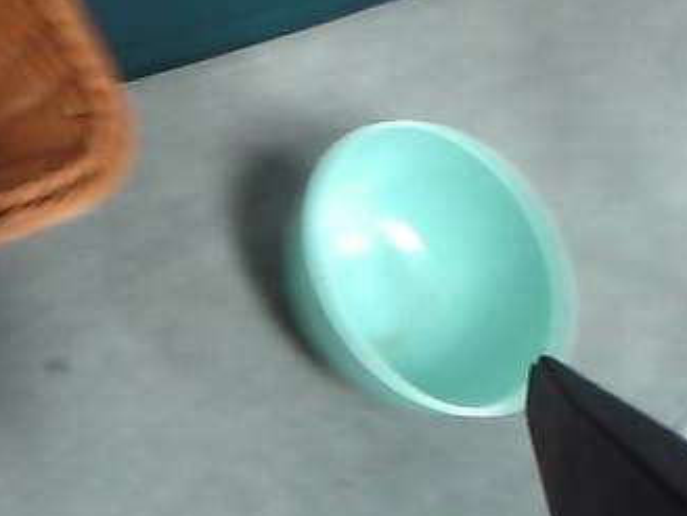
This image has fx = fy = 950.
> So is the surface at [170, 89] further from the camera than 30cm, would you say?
yes
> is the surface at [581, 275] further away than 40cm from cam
yes
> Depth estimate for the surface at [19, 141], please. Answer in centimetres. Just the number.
33.0
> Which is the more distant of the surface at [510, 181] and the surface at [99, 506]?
surface at [510, 181]
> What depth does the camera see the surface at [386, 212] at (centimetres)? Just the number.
44.6
